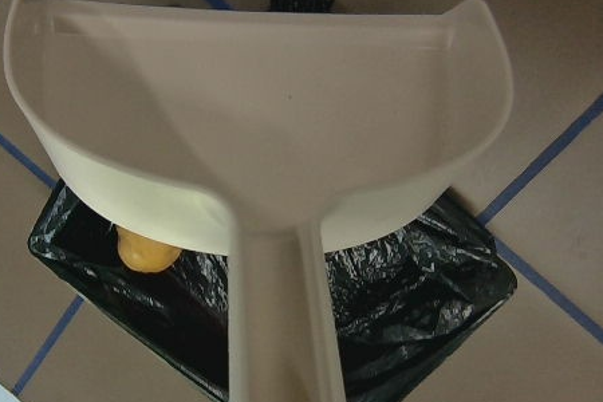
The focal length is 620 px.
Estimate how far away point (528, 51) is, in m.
0.486
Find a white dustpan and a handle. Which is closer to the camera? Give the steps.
White dustpan: at (263, 138), depth ≈ 26.4 cm
Handle: at (287, 394), depth ≈ 15.3 cm
Compare the depths: 15.3 < 26.4
Answer: handle
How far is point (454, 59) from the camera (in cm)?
29.1
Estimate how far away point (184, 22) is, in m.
0.276
